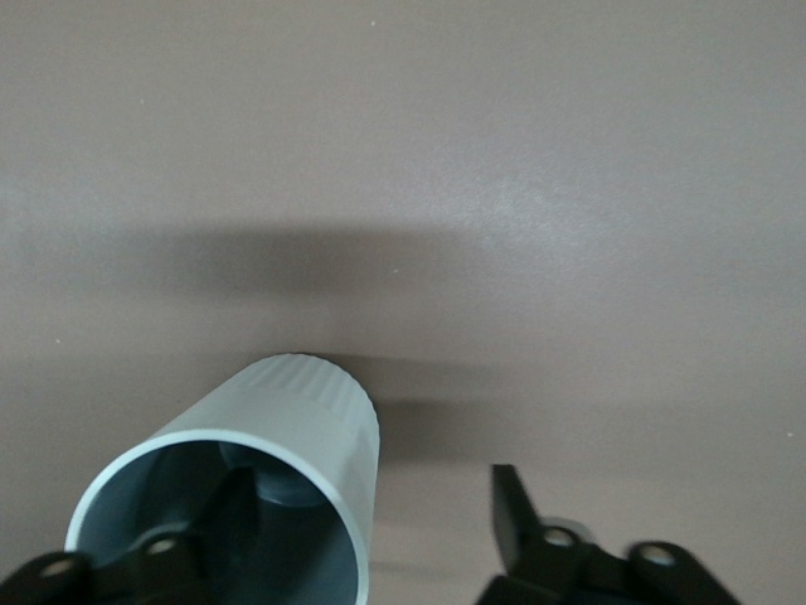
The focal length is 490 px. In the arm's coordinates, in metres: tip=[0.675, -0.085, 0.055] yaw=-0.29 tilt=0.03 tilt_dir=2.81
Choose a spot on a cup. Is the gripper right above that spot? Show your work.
Cup: at (282, 422)
Where the gripper would land: (374, 482)
Gap right in the picture ≈ -0.026 m
Gap up in the picture ≈ 0.027 m
Picture right, in the arm's axes = (cos(yaw), sin(yaw)) = (cos(-0.29), sin(-0.29)) = (0.958, -0.286)
Picture up, in the arm's axes = (-sin(yaw), cos(yaw)) = (0.286, 0.958)
Move = gap right × picture right + gap up × picture up = -0.026 × (0.958, -0.286) + 0.027 × (0.286, 0.958) = (-0.017, 0.033) m
New position = tip + move = (0.675, -0.085) + (-0.017, 0.033) = (0.658, -0.052) m
Length of the move = √((-0.017)² + 0.033²) = 0.037 m
Lined up (within 0.02 m)? 0.037 ≥ 0.02, so no
